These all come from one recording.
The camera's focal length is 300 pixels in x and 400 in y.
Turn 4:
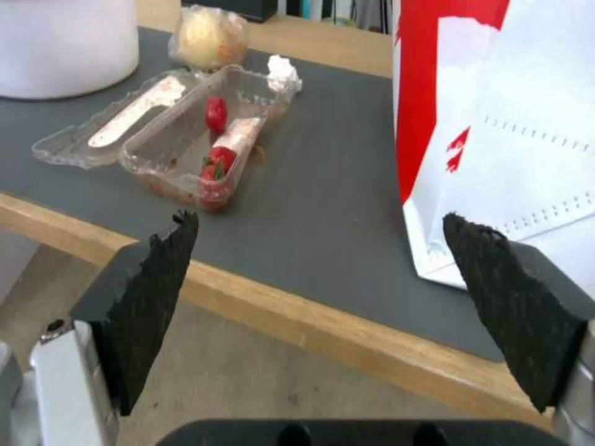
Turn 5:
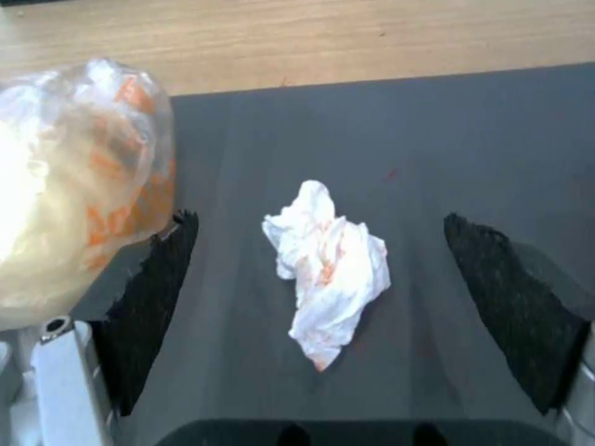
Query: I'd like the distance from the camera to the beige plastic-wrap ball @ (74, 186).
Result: 10.9 centimetres
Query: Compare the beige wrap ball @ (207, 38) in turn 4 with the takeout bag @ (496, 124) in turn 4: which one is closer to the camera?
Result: The takeout bag
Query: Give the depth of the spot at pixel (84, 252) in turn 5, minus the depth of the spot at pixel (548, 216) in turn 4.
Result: -6.3 centimetres
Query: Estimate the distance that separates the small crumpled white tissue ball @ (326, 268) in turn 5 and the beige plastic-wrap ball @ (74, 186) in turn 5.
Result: 9.5 centimetres
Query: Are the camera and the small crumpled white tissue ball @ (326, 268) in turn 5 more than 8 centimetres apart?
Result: Yep
